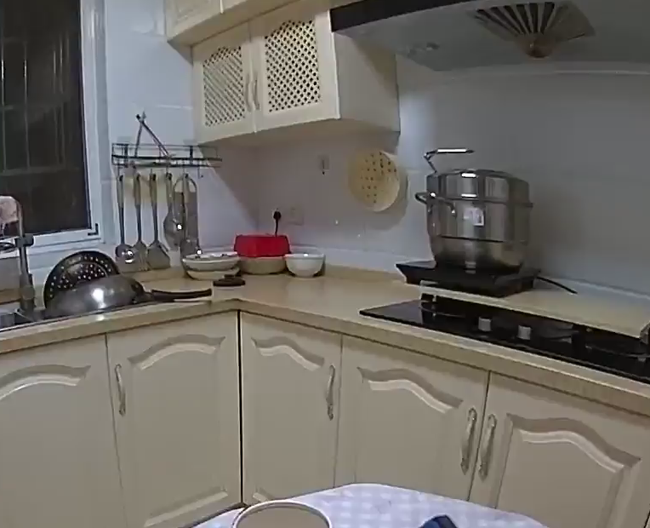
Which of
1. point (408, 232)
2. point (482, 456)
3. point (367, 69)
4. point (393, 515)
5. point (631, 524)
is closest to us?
point (393, 515)

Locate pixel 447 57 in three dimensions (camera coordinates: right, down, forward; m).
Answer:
(0.408, -0.651, 1.531)

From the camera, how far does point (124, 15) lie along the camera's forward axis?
71.54 inches

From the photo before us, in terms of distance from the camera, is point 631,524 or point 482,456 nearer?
point 631,524

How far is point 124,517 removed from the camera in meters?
1.30

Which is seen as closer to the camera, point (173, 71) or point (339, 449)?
point (339, 449)

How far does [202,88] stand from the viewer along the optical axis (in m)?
2.02

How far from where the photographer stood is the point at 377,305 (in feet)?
4.83

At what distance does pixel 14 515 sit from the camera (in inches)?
41.37

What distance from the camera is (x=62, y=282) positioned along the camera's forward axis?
145.1 cm

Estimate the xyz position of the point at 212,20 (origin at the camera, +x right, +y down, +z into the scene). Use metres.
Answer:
(-0.359, -0.923, 1.784)

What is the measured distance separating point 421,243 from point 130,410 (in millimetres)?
1085

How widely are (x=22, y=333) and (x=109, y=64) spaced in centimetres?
118.3

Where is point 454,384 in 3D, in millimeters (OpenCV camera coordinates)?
(282, 241, 1073)

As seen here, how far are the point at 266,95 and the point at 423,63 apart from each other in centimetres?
54.7

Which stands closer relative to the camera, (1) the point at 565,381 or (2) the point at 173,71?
(1) the point at 565,381

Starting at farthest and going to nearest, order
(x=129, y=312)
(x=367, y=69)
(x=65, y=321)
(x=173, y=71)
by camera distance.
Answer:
(x=173, y=71) > (x=367, y=69) > (x=129, y=312) > (x=65, y=321)

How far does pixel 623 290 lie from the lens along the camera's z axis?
132.4cm

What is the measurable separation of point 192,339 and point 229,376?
188 millimetres

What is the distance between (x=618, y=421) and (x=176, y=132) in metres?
1.81

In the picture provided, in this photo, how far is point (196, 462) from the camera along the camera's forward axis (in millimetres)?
1483

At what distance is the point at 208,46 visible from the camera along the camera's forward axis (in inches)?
77.00

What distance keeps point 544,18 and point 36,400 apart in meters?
1.57
